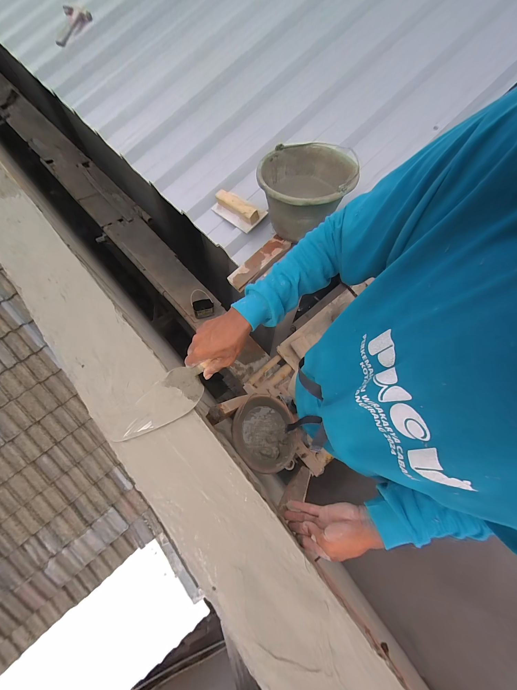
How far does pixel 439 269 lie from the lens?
0.192 m

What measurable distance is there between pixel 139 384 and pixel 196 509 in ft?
0.802

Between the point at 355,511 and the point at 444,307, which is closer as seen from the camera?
the point at 444,307

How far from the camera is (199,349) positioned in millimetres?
369

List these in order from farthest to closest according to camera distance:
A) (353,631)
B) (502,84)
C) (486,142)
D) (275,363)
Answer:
1. (275,363)
2. (502,84)
3. (353,631)
4. (486,142)

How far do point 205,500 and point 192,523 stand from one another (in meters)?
0.038

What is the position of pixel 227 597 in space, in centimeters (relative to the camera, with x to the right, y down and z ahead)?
(-4.6, 37.1, 34.0)

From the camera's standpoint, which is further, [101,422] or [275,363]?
[275,363]

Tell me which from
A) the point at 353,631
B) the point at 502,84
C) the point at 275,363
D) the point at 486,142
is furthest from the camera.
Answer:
the point at 275,363

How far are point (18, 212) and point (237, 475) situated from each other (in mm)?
835

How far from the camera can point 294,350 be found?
196.7 cm

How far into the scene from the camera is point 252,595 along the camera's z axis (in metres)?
0.342

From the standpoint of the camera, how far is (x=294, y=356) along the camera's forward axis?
77.08 inches

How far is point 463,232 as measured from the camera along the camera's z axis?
0.575 feet

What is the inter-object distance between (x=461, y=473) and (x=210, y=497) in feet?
1.149

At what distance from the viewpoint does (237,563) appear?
1.170 feet

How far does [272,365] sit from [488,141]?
187.8 cm

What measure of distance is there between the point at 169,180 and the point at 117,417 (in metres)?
0.880

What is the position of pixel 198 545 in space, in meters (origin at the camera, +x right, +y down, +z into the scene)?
(-0.096, 0.317, 0.367)

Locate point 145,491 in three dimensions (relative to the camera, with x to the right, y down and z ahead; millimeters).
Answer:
(-191, 248, 391)

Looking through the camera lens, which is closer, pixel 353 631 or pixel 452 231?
pixel 452 231

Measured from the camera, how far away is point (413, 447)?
0.248 meters

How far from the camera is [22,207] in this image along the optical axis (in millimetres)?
599
